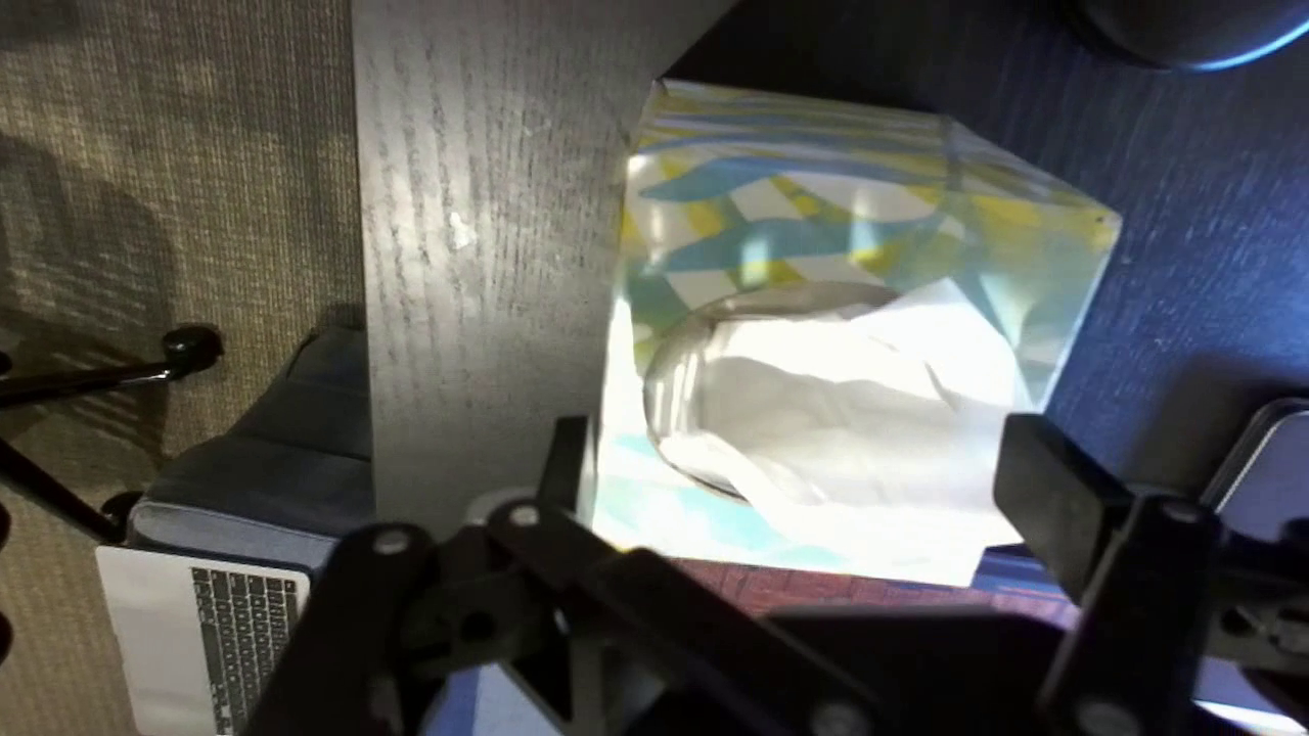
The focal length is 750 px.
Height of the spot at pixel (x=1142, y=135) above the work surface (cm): 0.0
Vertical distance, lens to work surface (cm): 29.6
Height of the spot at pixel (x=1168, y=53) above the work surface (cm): 3.7
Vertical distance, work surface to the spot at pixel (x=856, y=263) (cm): 13.4
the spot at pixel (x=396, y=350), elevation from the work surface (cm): 0.0
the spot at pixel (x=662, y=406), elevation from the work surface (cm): 13.9
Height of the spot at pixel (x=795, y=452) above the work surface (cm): 14.6
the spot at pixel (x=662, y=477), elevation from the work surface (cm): 13.4
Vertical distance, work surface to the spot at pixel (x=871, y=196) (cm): 13.2
